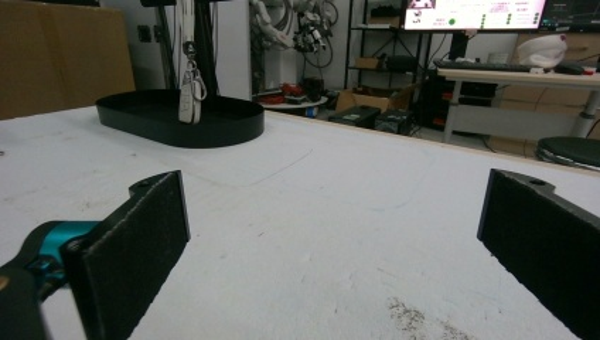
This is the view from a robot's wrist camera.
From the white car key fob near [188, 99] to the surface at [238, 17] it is 2.0 meters.
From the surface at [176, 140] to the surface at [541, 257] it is 0.4 meters.
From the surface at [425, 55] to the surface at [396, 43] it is 0.3 meters.
